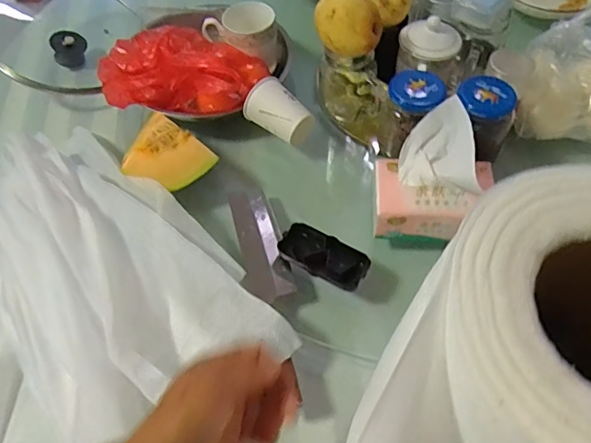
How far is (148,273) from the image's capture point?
593mm

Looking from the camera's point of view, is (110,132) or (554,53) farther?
(110,132)

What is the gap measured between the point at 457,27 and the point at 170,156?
45.6 centimetres

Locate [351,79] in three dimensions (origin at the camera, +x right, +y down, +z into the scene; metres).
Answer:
(0.083, -0.210, 0.734)

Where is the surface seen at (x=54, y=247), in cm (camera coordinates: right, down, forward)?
(-27.9, 3.0, 58.8)

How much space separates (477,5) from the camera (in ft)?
2.198

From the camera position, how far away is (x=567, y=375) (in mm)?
165

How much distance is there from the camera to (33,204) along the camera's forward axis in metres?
0.620

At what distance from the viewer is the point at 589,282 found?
0.229m

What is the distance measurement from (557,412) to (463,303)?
0.146 ft

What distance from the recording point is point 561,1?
915 mm

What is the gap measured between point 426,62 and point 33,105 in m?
0.641

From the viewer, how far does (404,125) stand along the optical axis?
25.40 inches

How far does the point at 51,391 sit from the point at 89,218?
205 mm

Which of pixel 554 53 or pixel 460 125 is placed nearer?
pixel 460 125

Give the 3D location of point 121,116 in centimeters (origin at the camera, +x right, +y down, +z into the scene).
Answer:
(-27.7, -16.8, 80.5)

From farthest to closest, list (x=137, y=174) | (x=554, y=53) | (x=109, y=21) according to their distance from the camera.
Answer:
(x=109, y=21) → (x=554, y=53) → (x=137, y=174)

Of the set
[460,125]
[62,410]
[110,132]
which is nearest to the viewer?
[62,410]

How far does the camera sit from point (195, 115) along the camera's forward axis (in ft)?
2.435

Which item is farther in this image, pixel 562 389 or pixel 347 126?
pixel 347 126

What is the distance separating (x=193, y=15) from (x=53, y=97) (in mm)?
269

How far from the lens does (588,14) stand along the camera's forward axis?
71.5cm

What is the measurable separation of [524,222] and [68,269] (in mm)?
514
